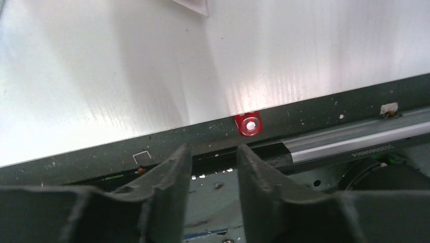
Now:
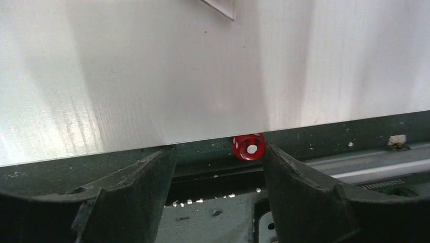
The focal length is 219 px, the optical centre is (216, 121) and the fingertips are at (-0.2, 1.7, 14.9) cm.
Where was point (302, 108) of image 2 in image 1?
[283, 86]
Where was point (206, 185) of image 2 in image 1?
[208, 163]
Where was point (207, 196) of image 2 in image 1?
[208, 171]
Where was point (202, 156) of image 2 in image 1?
[202, 138]
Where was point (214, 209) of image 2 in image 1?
[216, 183]
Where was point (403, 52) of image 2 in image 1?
[376, 25]
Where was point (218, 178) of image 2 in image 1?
[219, 157]
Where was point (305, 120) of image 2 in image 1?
[288, 97]
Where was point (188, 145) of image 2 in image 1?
[189, 129]
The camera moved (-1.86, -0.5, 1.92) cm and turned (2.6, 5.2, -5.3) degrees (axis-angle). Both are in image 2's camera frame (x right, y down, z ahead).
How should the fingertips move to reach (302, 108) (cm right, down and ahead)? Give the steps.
Same point in image 1: (283, 86)
Lens distortion: small
With the camera's turn undone = (283, 86) rotated by (-2.6, -5.2, 5.3) degrees = (264, 102)
Shift in x = 264 − 302 = -38 px
Pixels from centre = 264 − 216 = 48 px
Depth = (focal length × move right − pixels from centre × move ahead) / shift = (219 × (-1.86) − 48 × 1.92) / (-38) = (-407.34 − 92.16) / (-38) = -499.5 / (-38) = 13.1 cm
Right of the camera = (x − centre x) × depth / focal length = (302 − 216) × 13.1 / 219 = 5.1 cm
Down from the camera = (y − centre y) × depth / focal length = (108 − 121) × 13.1 / 219 = -0.8 cm
From the fingertips = (right, down, depth) − fingertips = (5.1, -0.8, 13.1) − (-0.2, 1.7, 14.9) = (5.3, -2.5, -1.8) cm
Would the fingertips close on that exact spot? no
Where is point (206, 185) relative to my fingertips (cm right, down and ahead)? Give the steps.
Same point in image 1: (208, 163)
Lens distortion: small
With the camera's turn undone = (208, 163) rotated by (-2.6, -5.2, 5.3) degrees = (183, 172)
Shift in x = 183 − 206 = -23 px
Pixels from centre = 183 − 216 = -33 px
Depth = (focal length × move right − pixels from centre × move ahead) / shift = (219 × (-1.86) − (-33) × 1.92) / (-23) = (-407.34 − (-63.36)) / (-23) = -343.98 / (-23) = 15.0 cm
Right of the camera = (x − centre x) × depth / focal length = (206 − 216) × 15.0 / 219 = -0.7 cm
Down from the camera = (y − centre y) × depth / focal length = (185 − 121) × 15.0 / 219 = 4.4 cm
From the fingertips = (right, down, depth) − fingertips = (-0.7, 4.4, 15.0) − (-0.2, 1.7, 14.9) = (-0.5, 2.7, 0.1) cm
Would the fingertips close on that exact spot? maybe
